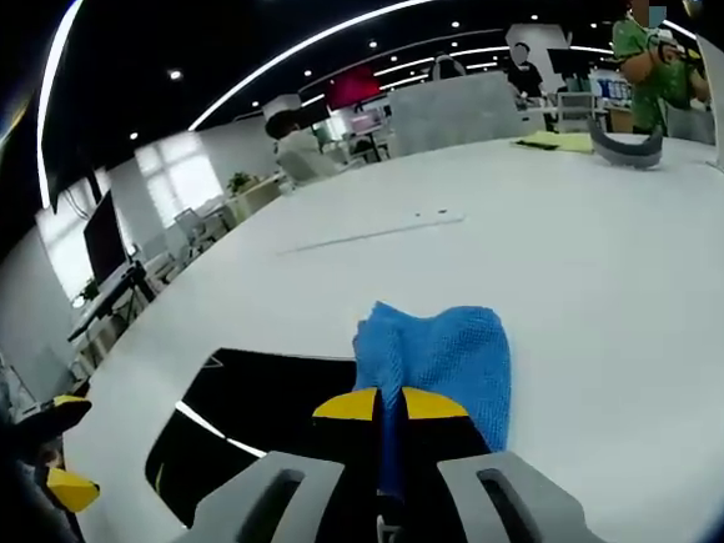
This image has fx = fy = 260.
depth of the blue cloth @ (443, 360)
11.2 centimetres
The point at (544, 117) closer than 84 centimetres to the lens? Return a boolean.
false
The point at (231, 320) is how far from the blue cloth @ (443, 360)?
26.0 centimetres
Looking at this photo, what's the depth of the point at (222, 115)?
424.3 centimetres
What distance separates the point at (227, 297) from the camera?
34.6 centimetres
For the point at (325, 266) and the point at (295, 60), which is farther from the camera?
the point at (295, 60)
